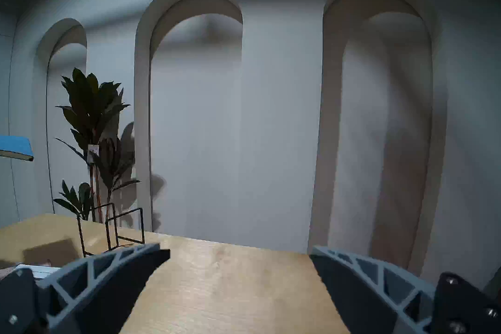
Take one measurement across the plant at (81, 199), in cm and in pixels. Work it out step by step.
Physical span ≈ 23.0 cm
Endpoints: (63, 191), (92, 204)
Span in the image = sqrt((92 - 63)^2 + (204 - 191)^2) = 32 px
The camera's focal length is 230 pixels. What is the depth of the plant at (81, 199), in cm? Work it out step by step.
Depth = focal length * physical span / span in the image = 230 * 23.0 / 32 = 165.3 cm
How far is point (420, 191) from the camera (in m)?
1.409
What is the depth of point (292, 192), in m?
1.443
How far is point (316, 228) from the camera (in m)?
1.628
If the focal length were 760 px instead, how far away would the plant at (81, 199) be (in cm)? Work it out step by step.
Depth = focal length * physical span / span in the image = 760 * 23.0 / 32 = 546.2 cm
